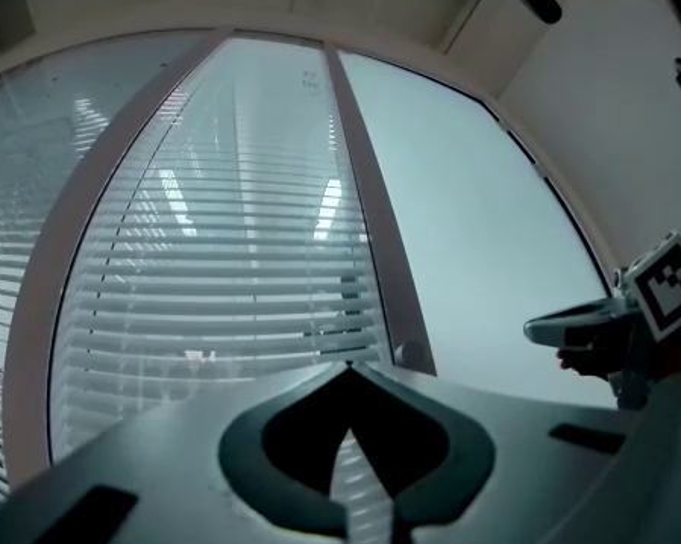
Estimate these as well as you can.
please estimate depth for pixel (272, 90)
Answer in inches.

Roughly 17.1 inches

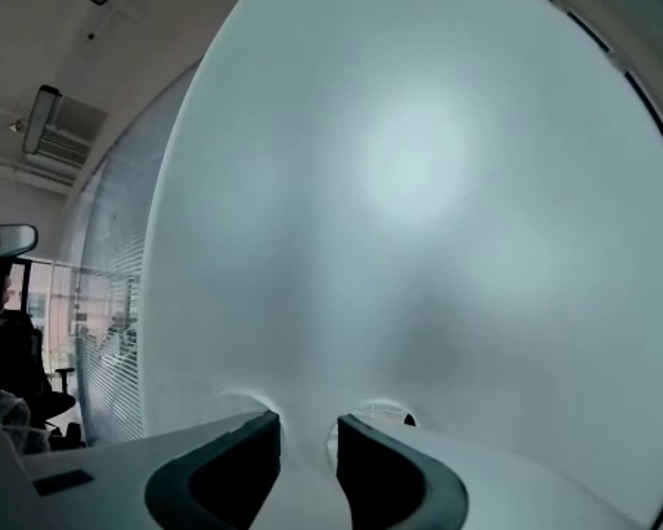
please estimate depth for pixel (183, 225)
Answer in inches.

Roughly 21.4 inches

